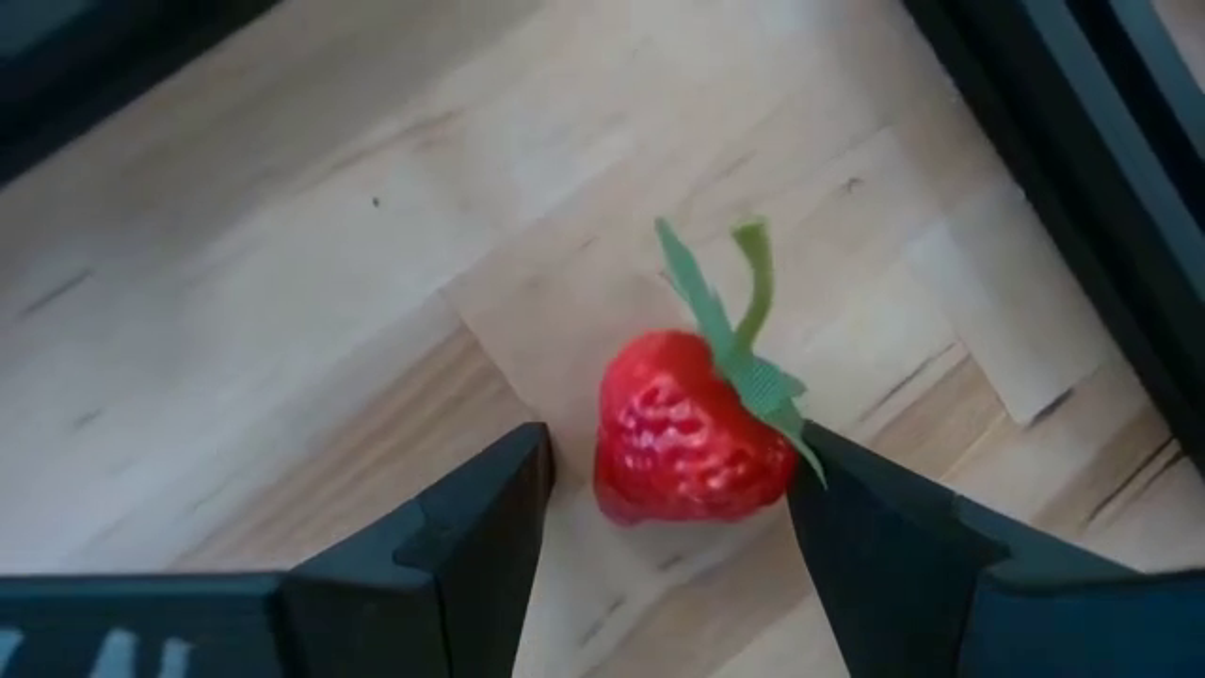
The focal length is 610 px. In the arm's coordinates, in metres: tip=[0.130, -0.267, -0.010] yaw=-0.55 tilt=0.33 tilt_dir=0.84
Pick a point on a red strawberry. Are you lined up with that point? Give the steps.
Red strawberry: pixel (693, 430)
Where the gripper would land: (666, 445)
Gap right in the image ≈ 0.001 m
Gap up in the image ≈ 0.006 m
Image right, in the arm's axes = (cos(yaw), sin(yaw)) = (cos(-0.55), sin(-0.55)) = (0.853, -0.523)
Image up, in the arm's axes = (-sin(yaw), cos(yaw)) = (0.523, 0.853)
Move = gap right × image right + gap up × image up = 0.001 × (0.853, -0.523) + 0.006 × (0.523, 0.853) = (0.004, 0.005) m
New position = tip + move = (0.130, -0.267) + (0.004, 0.005) = (0.134, -0.262) m
Length of the move = √(0.004² + 0.005²) = 0.006 m
Lined up (within 0.02 m)? 0.006 < 0.02, so yes
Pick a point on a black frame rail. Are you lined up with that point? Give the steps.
Black frame rail: pixel (1055, 132)
Where the gripper would land: (666, 445)
Gap right in the image ≈ 0.068 m
Gap up in the image ≈ 0.055 m
Image right, in the arm's axes = (cos(yaw), sin(yaw)) = (cos(-0.55), sin(-0.55)) = (0.853, -0.523)
Image up, in the arm's axes = (-sin(yaw), cos(yaw)) = (0.523, 0.853)
Move = gap right × image right + gap up × image up = 0.068 × (0.853, -0.523) + 0.055 × (0.523, 0.853) = (0.087, 0.011) m
New position = tip + move = (0.130, -0.267) + (0.087, 0.011) = (0.217, -0.256) m
Length of the move = √(0.087² + 0.011²) = 0.088 m
Lined up (within 0.02 m)? 0.088 ≥ 0.02, so no
